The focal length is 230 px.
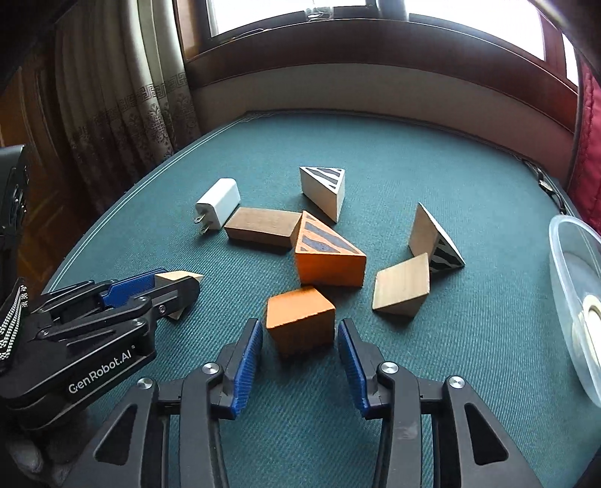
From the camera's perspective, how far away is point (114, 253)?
0.207 m

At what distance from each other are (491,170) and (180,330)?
0.426m

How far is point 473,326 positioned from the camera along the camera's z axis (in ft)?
0.383

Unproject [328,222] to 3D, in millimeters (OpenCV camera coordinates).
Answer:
(22, -35, 192)

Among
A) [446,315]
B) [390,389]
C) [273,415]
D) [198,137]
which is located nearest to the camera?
[390,389]

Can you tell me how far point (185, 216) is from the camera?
22.7 cm

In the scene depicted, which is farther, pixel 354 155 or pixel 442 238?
pixel 354 155

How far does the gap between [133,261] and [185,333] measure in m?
0.121

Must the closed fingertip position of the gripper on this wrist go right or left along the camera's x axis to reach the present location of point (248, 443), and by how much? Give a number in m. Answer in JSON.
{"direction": "left", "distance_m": 0.029}

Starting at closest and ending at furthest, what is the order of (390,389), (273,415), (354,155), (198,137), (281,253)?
(390,389), (273,415), (281,253), (354,155), (198,137)

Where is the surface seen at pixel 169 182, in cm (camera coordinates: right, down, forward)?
(-20.7, -12.7, 30.0)

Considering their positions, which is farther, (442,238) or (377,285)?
(377,285)

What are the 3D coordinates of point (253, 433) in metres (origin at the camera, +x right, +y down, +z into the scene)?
(-0.026, 0.089, 0.096)

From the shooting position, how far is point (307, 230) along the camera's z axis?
0.144 meters

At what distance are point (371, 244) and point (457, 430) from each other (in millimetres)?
144

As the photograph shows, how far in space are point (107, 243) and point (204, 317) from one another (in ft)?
0.709

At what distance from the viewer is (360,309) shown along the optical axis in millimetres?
138

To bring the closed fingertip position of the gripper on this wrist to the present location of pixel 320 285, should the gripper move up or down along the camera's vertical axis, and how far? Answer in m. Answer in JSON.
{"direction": "up", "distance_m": 0.022}

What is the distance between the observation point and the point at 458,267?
0.483 ft

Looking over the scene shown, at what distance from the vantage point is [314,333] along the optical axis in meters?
0.116

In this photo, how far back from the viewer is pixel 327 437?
9.2 cm

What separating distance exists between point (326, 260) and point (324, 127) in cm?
33.7

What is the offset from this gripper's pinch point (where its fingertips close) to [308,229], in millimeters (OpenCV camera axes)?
(2, -58, 15)

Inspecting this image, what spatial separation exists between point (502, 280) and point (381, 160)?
0.663 feet

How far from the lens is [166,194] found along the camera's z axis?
10.76 inches

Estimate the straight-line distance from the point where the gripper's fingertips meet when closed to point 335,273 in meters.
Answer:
0.038

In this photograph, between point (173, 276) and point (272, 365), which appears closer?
point (272, 365)
